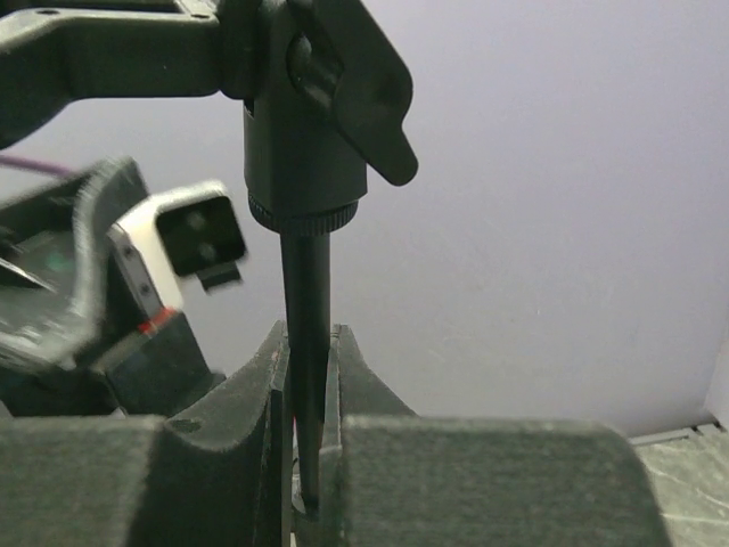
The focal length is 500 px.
[request] Are the camera and the point at (x=624, y=135) separated by more than 90 cm?
[reply] no
[request] How far back from the lens is the point at (x=702, y=182), in centimetres?
[reply] 55.9 cm
[request] How far from the point at (x=18, y=336) is the point at (x=400, y=47), in centimetres?
[reply] 43.0 cm
[request] Let me know the depth of the point at (x=224, y=272). (in centimetres)
[reply] 26.9 cm
